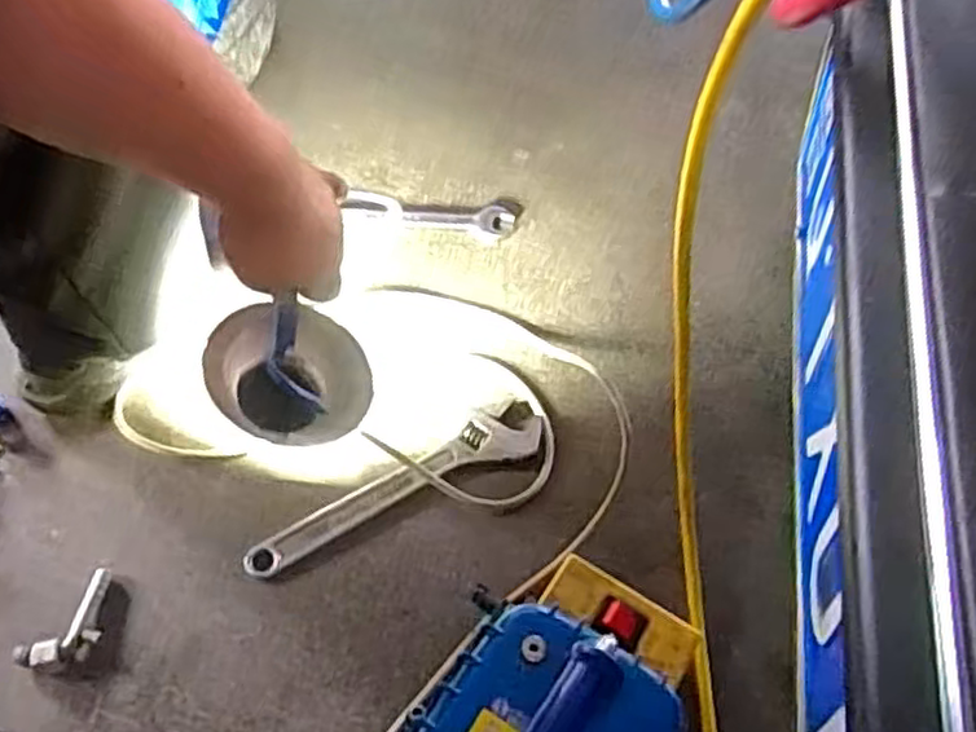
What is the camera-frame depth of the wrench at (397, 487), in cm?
77.7
